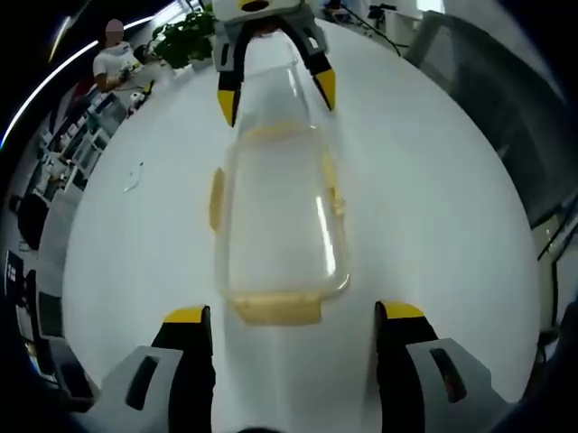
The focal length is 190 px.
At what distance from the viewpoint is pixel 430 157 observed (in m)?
0.159

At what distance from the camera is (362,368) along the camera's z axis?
10.1cm

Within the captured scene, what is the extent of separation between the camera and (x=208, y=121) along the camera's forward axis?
0.271 m

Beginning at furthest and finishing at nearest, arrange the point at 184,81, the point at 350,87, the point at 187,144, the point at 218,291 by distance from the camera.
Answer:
the point at 184,81 → the point at 187,144 → the point at 350,87 → the point at 218,291

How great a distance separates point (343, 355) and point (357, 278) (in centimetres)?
6.1

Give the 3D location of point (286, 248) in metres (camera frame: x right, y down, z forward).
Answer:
(-0.006, 0.025, 0.153)

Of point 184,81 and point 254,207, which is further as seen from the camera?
point 184,81

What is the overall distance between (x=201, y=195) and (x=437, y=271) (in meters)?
0.243

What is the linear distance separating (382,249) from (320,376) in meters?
0.110

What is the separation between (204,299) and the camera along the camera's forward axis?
14.7 centimetres

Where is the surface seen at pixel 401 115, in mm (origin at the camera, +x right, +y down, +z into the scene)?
(138, -131, 191)

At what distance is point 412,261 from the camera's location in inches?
4.97

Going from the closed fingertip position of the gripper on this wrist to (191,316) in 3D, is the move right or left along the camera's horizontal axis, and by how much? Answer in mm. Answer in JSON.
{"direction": "left", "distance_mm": 53}

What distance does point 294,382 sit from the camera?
0.105 meters

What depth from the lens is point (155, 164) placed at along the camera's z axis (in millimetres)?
261

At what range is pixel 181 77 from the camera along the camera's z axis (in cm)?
56.4

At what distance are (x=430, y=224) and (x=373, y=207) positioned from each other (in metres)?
0.055

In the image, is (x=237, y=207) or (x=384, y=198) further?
(x=237, y=207)

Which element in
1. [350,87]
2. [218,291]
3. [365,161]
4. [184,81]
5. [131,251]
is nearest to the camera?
[218,291]

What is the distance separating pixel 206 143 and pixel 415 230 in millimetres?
275

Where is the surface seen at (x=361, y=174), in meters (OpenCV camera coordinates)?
(0.063, -0.040, 0.167)

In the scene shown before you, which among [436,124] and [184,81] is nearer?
[436,124]

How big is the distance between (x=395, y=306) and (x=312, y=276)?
6.6 centimetres

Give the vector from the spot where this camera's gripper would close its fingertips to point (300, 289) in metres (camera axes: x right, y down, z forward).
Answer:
(0.008, 0.003, 0.013)

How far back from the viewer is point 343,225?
151 mm

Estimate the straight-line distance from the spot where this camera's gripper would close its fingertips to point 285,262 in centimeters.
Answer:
2.8

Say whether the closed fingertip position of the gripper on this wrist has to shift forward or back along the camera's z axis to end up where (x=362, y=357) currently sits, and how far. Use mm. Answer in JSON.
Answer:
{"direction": "back", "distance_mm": 20}
